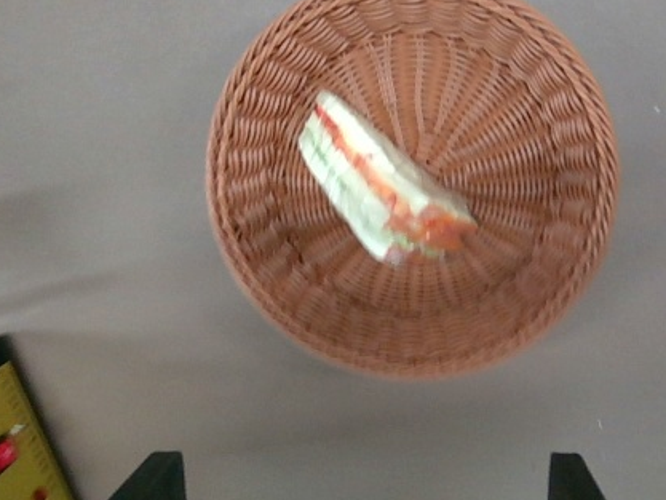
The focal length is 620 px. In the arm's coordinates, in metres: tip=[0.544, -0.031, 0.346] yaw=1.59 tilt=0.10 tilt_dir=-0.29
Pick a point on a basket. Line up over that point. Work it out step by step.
Basket: pixel (457, 71)
Going straight down, the gripper lands at: (407, 251)
Gap right in the picture ≈ 0.034 m
Gap up in the picture ≈ 0.109 m
Picture right, in the arm's axes = (cos(yaw), sin(yaw)) = (cos(1.59), sin(1.59)) = (-0.019, 1.000)
Picture up, in the arm's axes = (-sin(yaw), cos(yaw)) = (-1.000, -0.019)
Move = gap right * picture right + gap up * picture up = 0.034 * (-0.019, 1.000) + 0.109 * (-1.000, -0.019) = (-0.110, 0.032) m
Target = tip + move = (0.544, -0.031) + (-0.110, 0.032) = (0.434, 0.001) m
Distance to move = sqrt((-0.110)^2 + 0.032^2) = 0.115 m
Lined up to begin with (within 0.02 m)? 0.115 >= 0.02, so no
